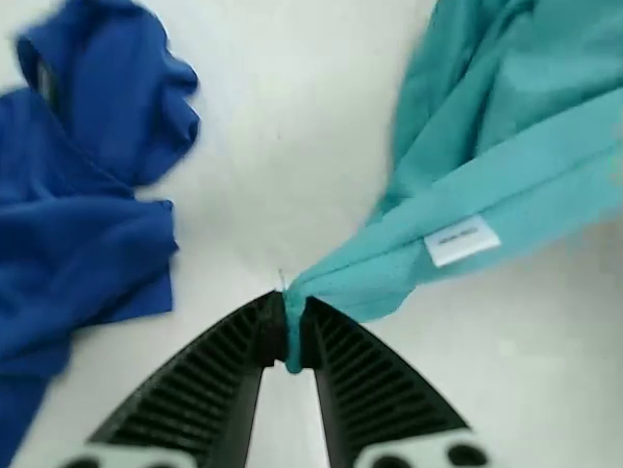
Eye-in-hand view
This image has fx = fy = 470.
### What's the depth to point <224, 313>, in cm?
Depth: 26.4 cm.

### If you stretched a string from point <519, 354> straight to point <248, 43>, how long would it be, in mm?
About 214 mm.

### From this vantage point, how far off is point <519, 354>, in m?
I'd estimate 0.230 m.

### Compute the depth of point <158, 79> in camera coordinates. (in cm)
Somewhere near 23.8 cm.

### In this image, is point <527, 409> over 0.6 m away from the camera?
Nope

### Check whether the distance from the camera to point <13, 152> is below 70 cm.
Yep

